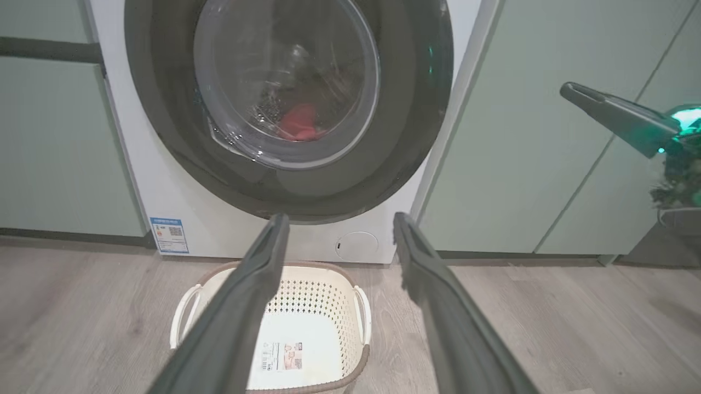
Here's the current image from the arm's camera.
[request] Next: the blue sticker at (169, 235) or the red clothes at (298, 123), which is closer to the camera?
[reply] Should be the red clothes.
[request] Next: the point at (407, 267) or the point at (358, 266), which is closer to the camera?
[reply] Should be the point at (407, 267).
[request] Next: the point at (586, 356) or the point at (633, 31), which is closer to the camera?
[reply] Should be the point at (633, 31).
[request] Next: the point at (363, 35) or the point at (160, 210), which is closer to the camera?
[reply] Should be the point at (363, 35).
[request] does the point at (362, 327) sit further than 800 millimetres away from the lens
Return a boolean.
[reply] false
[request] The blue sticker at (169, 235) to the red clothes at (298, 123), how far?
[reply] Roughly 413 millimetres in a straight line.
